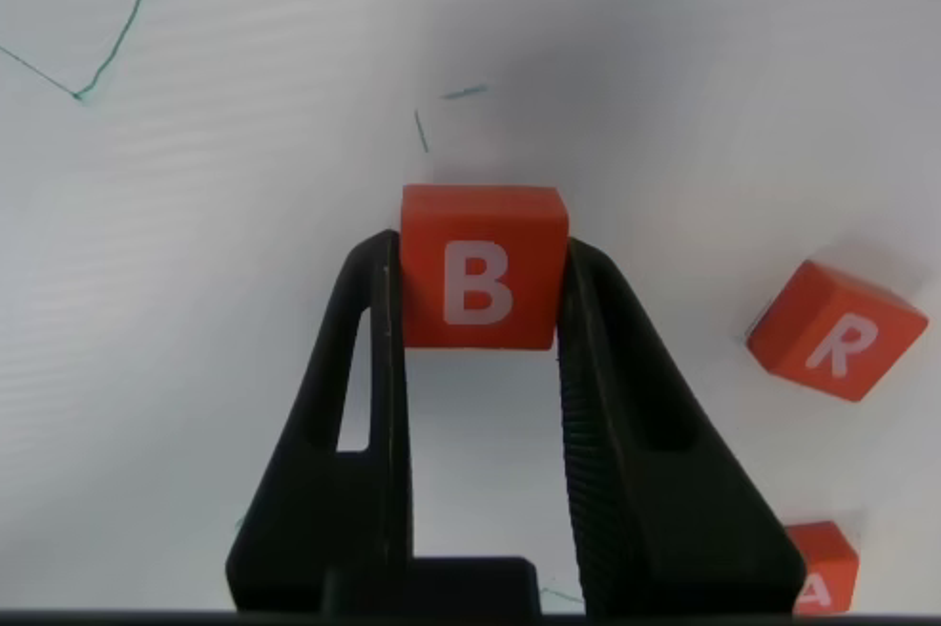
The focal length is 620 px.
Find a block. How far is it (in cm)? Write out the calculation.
Position in the image: (481, 233)
Endpoints: (484, 186), (484, 346)
Apparent size = 346 - 186 = 160 px
Real size ≈ 3.1 cm
Distance = focal length * real size / apparent size = 620 * 3.1 / 160 = 12.0 cm
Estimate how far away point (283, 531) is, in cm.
7.0
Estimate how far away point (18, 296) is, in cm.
17.0
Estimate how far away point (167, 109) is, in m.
0.146
